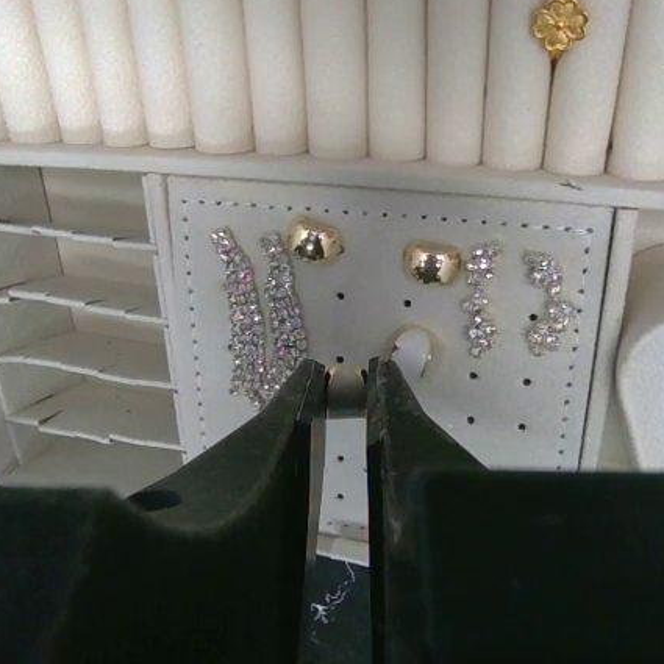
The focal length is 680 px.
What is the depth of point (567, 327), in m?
0.15
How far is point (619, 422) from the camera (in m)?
0.16
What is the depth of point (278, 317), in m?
0.17
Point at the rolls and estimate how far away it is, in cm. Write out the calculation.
Position in the image: (342, 24)
Endpoints: (301, 37), (364, 35)
Size in the image = sqrt((364 - 301)^2 + (37 - 35)^2) = 63 px
True size: about 1.4 cm
Distance from the camera = focal length * true size / size in the image = 680 * 1.4 / 63 = 15.1 cm
